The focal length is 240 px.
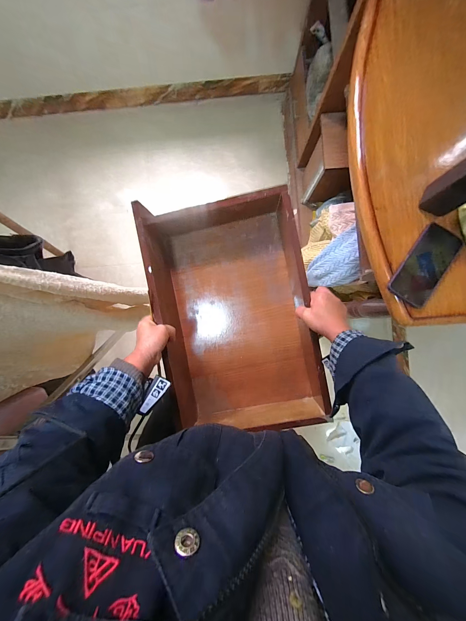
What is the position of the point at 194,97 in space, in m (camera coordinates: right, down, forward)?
(-0.188, -1.063, 1.209)

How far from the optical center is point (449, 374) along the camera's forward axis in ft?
2.871

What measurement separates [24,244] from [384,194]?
663mm

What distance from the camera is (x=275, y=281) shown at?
1.905ft

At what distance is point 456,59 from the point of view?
0.496 metres

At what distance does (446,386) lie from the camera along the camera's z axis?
0.885 m

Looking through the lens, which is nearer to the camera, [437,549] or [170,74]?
[437,549]

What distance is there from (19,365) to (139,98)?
143.0 cm

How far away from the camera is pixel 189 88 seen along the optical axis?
3.917ft

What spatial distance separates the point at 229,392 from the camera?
59.9 centimetres

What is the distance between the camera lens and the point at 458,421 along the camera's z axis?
2.792ft

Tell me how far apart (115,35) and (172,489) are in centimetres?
143.9

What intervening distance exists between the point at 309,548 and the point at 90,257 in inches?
54.60

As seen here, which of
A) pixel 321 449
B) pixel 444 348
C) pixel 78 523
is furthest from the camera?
pixel 444 348

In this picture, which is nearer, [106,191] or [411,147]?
[411,147]

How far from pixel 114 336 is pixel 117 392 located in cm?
58.9

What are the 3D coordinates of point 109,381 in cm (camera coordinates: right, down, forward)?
(-18.5, 10.6, 36.5)

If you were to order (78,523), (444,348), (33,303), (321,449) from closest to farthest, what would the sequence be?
(78,523), (33,303), (321,449), (444,348)

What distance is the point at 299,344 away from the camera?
57.6 cm

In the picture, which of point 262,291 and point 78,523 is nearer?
point 78,523

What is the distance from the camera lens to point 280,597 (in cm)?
13.8

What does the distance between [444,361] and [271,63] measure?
1.376m

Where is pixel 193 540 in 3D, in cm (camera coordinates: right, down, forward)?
(-2.2, 12.8, 13.6)
